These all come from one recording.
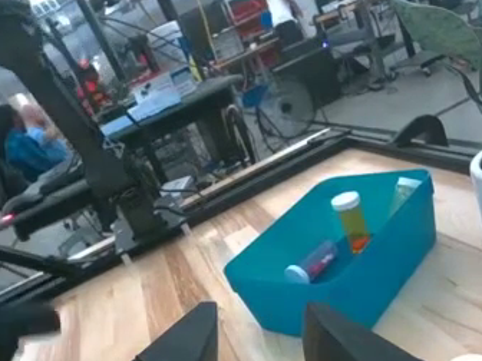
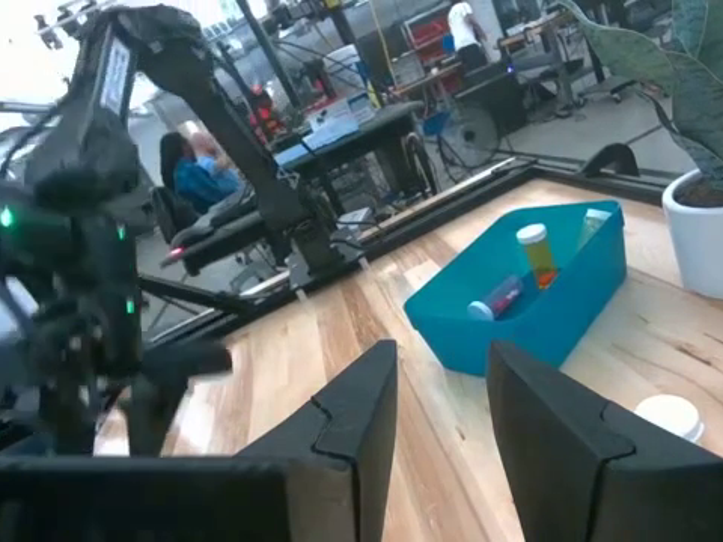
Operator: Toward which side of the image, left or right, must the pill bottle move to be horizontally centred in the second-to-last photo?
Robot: Left
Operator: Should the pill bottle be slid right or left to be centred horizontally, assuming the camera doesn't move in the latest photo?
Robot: Left
